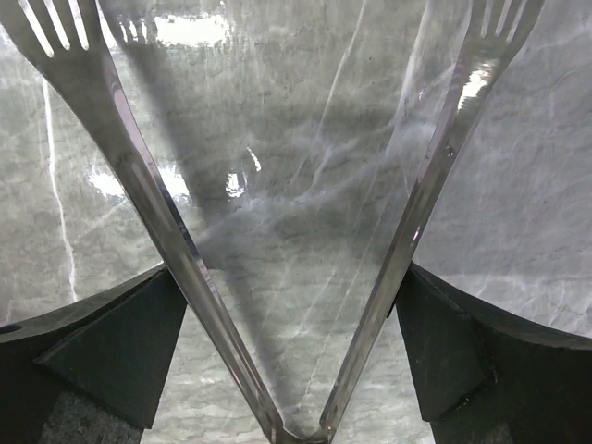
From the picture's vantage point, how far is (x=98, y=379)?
0.278 feet

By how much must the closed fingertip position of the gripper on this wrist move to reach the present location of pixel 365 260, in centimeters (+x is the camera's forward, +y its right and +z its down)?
(0.1, 3.1, -0.2)

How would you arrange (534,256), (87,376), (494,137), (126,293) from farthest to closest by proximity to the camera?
(534,256), (494,137), (126,293), (87,376)

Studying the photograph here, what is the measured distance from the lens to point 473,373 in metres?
0.08

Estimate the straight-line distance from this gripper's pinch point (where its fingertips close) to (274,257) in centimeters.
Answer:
0.7

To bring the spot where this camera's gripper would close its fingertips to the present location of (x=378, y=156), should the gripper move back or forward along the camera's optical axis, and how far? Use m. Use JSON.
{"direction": "back", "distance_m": 0.021}

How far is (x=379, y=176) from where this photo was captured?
0.13 m

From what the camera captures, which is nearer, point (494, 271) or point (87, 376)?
point (87, 376)

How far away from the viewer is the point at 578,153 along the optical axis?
12.5 centimetres

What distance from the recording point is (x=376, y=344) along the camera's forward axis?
17.4 centimetres

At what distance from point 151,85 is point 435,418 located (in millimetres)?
135

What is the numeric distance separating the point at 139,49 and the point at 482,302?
0.416 ft

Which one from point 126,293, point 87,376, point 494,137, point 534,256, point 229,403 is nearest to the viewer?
point 87,376

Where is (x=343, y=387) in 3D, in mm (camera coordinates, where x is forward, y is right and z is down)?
(181, 20, 84)

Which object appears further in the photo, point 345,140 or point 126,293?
point 345,140

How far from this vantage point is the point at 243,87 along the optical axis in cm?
11.9

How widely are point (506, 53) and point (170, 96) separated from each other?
0.354 feet

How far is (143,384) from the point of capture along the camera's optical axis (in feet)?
0.35

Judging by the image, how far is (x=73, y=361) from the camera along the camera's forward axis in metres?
0.08

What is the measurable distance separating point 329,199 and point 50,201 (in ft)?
0.36

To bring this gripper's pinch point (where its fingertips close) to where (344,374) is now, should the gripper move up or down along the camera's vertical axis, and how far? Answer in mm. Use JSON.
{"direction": "down", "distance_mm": 58}

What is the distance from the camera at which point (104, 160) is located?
133 millimetres

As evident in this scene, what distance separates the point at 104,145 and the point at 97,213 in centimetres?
3.4

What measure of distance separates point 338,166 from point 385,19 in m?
0.05

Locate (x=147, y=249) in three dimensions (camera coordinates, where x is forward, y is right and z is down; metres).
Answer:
(0.152, -0.065, 0.012)

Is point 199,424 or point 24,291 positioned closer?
point 24,291

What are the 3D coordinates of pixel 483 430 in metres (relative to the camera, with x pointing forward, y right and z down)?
(0.077, 0.038, 0.045)
